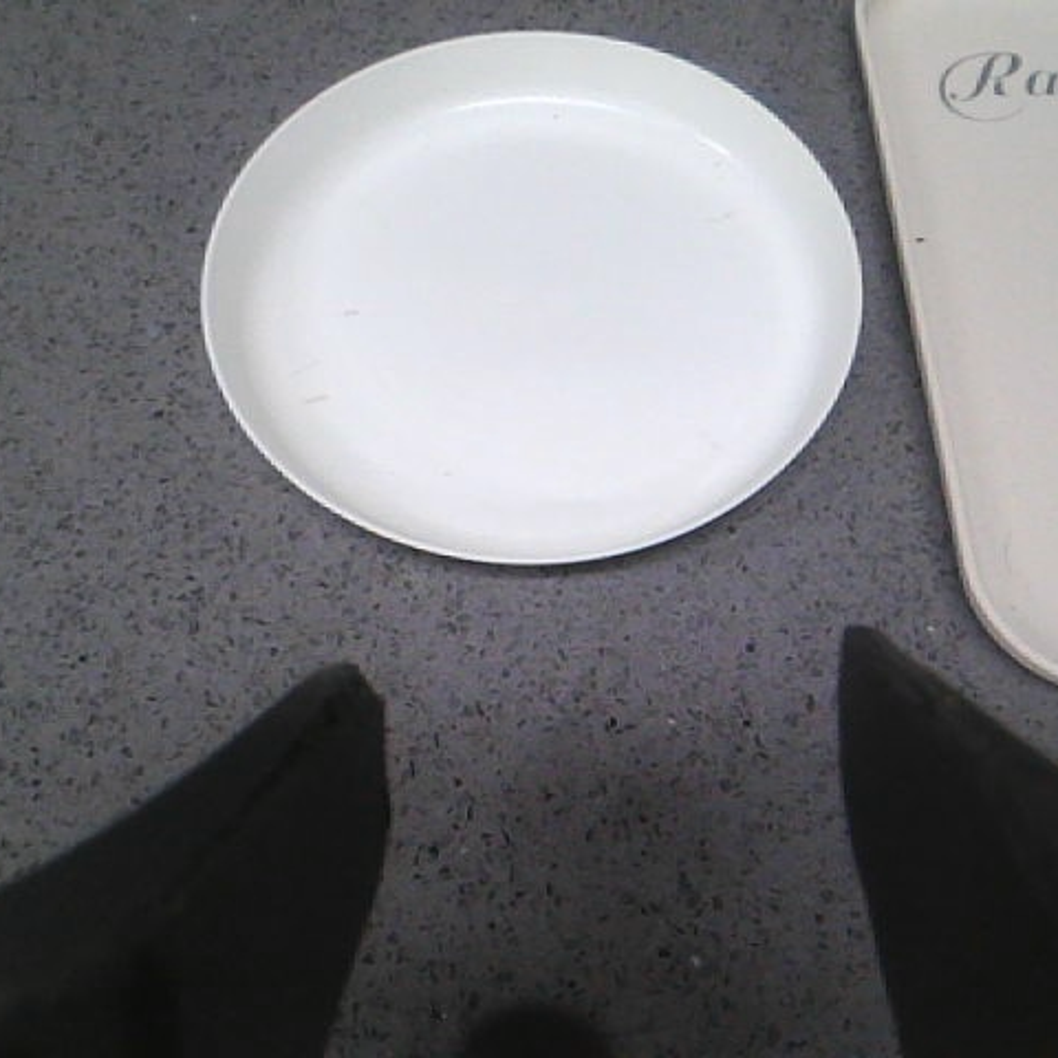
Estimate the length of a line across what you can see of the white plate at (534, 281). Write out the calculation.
True span: about 18.3 cm
Edges: (203, 298), (860, 298)
Span in pixels = 860 - 203 = 657 px
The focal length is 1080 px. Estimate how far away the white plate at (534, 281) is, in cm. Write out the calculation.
Distance = focal length * true span / span in pixels = 1080 * 18.3 / 657 = 30.1 cm
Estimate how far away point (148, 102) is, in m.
0.360
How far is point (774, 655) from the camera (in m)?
0.274
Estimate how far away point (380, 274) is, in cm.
32.8
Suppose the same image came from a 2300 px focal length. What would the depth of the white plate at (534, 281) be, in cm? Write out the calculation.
Distance = focal length * true span / span in pixels = 2300 * 18.3 / 657 = 64.1 cm
